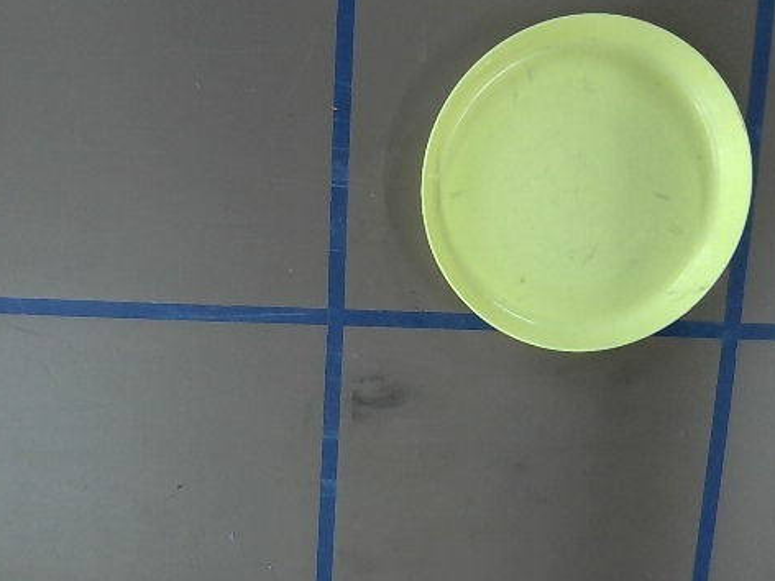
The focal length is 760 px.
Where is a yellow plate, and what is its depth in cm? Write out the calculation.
Position in the image: (588, 164)
Edge pixels: (586, 15), (586, 348)
Span in pixels = 348 - 15 = 333 px
Real span ≈ 18.5 cm
Depth = focal length × real span / span in pixels = 760 × 18.5 / 333 = 42.2 cm
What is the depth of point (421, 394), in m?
0.464
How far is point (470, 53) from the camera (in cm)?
43.2
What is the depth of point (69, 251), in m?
0.451
